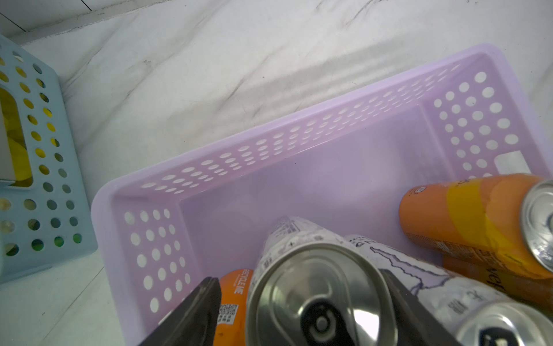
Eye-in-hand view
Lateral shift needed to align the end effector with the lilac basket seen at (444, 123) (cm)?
17.8 cm to the right
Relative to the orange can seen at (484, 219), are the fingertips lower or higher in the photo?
lower
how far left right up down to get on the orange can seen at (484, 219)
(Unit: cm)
13.1 cm to the right; 0.6 cm up
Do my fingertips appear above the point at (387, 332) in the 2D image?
yes
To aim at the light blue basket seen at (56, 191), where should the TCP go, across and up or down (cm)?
19.6 cm to the left; 0.1 cm up
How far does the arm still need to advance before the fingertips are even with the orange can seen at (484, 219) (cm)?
3.9 cm
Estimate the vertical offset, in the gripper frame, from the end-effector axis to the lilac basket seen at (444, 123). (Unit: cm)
3.7 cm up
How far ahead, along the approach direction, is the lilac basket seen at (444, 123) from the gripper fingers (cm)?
15.7 cm
